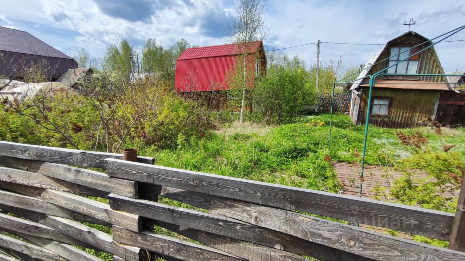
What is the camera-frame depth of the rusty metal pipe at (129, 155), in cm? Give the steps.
Opposite edges: (123, 155), (137, 155)
Physical size across the view ~ 12.2 cm
Size in the image = 137 - 123 = 14 px
Focal length ~ 210 px
Distance = focal length * physical size / size in the image = 210 * 12.2 / 14 = 183.0 cm
